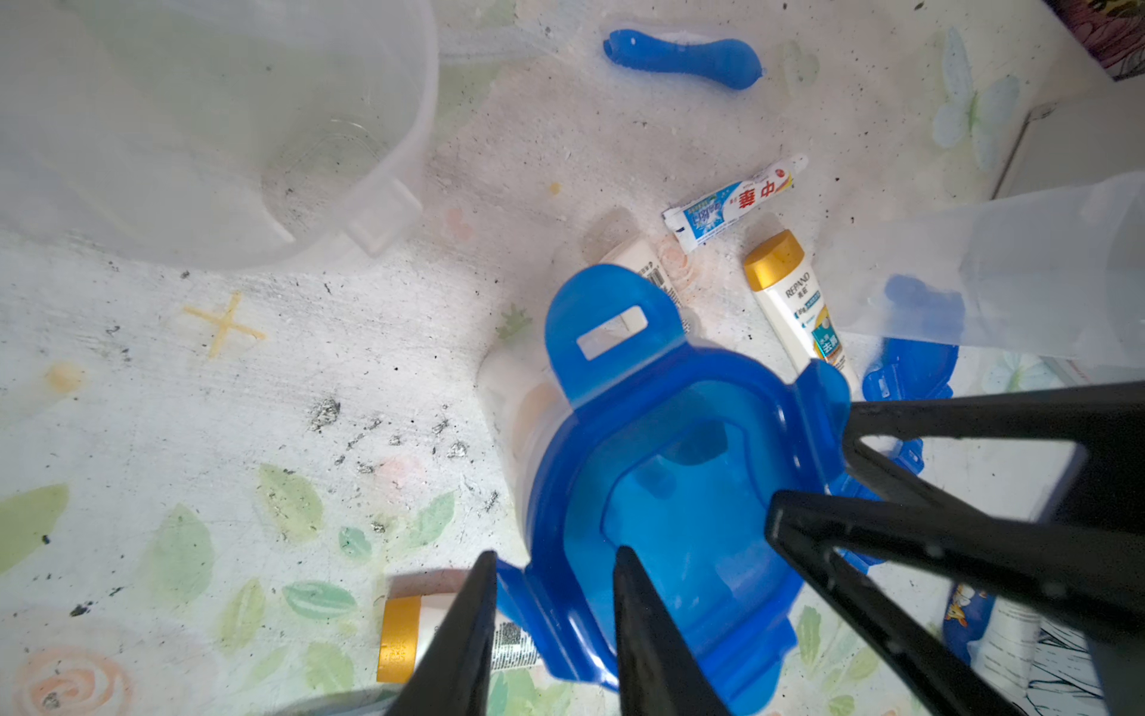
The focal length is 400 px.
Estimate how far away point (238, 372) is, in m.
0.189
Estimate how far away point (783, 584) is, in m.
0.128
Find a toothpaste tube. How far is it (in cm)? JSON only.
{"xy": [698, 219], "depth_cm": 24.8}
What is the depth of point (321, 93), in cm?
18.8
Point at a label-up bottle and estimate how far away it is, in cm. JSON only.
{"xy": [777, 267], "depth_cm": 25.5}
